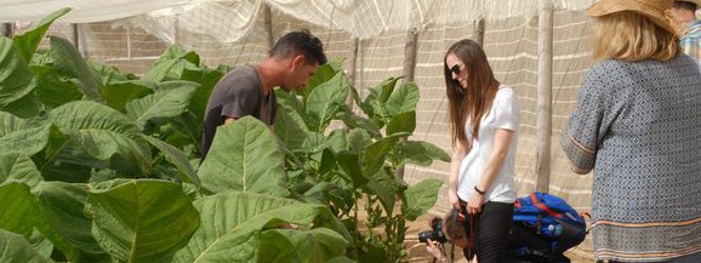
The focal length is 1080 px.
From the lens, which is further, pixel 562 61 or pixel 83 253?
pixel 562 61

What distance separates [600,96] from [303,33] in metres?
1.40

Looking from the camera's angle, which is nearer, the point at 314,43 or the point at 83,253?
the point at 83,253

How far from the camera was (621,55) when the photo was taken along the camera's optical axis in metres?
3.07

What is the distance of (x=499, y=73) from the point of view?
853cm

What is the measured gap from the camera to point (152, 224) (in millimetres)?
1442

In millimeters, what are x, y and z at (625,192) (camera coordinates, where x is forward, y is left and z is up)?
(3093, -790, -175)

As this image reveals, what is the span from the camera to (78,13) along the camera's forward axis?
1443cm

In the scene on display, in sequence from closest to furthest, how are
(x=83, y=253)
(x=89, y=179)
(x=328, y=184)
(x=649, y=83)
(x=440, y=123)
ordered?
(x=83, y=253) → (x=89, y=179) → (x=649, y=83) → (x=328, y=184) → (x=440, y=123)

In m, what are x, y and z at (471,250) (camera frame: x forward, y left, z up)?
(4.87, -0.54, -0.54)

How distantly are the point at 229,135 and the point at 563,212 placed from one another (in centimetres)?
284

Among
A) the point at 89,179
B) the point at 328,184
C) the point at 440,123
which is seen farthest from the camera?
the point at 440,123

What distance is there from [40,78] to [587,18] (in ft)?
16.0

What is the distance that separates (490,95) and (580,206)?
2602 mm

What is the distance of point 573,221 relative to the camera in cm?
456

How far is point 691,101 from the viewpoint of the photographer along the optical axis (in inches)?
120

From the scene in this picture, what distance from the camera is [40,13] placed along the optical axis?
13924 millimetres

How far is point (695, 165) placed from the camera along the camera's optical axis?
3081 millimetres

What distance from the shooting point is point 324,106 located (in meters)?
5.49

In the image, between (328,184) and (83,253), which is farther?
(328,184)

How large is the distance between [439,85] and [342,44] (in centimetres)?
294

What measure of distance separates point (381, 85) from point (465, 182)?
224 centimetres

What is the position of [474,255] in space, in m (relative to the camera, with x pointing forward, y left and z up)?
(5.15, -0.59, -0.59)
